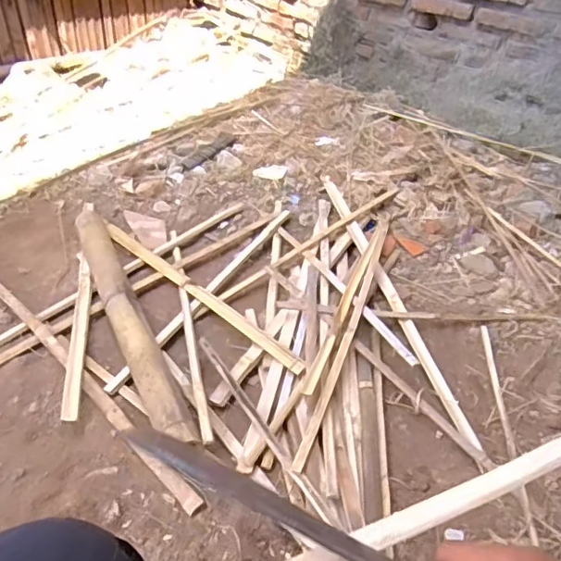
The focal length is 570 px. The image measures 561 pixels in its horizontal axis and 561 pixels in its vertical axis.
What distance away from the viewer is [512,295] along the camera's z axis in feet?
4.535

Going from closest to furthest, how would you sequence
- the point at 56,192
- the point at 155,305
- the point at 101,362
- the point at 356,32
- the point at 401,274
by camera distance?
the point at 101,362 → the point at 155,305 → the point at 401,274 → the point at 56,192 → the point at 356,32

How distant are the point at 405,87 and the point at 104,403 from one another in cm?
170.8

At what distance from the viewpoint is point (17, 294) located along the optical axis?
50.51 inches

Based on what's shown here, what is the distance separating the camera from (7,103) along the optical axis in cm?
212.3

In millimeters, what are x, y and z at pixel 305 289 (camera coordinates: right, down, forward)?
(54, 19, 1267)

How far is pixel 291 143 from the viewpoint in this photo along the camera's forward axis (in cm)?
189.3

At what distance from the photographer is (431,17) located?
2113 millimetres

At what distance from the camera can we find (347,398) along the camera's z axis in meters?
1.080

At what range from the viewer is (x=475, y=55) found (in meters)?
2.043

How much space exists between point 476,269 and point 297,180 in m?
0.592

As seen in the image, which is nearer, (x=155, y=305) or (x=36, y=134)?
(x=155, y=305)

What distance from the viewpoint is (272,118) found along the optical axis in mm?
2050

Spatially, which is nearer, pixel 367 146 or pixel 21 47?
pixel 367 146

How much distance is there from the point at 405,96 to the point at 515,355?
1291mm

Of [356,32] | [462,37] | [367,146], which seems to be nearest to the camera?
[367,146]

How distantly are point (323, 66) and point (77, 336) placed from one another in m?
1.737

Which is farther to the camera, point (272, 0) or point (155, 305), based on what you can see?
point (272, 0)

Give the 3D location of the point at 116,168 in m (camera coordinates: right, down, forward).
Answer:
(-0.502, -0.341, 1.748)

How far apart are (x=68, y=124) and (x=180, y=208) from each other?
0.711m

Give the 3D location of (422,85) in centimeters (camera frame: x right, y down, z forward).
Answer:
(53.9, -73.9, 216.9)

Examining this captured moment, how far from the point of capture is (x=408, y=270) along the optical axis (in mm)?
1443

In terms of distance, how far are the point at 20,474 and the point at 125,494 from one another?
0.597 feet
